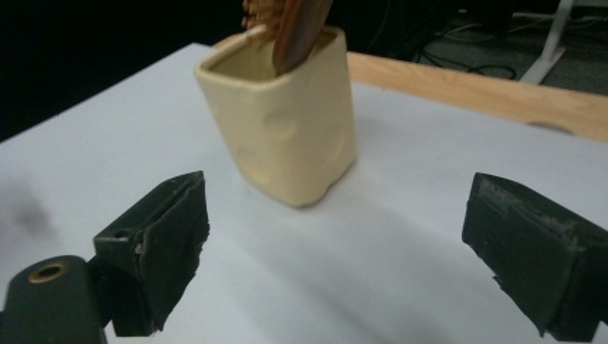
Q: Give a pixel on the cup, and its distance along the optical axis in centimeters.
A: 287,122, 18 centimeters
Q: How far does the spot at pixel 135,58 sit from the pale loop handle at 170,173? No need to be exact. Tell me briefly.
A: I can't see the pale loop handle here.
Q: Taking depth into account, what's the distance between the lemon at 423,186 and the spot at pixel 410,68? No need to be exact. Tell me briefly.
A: I can't tell, because I don't see any lemon.
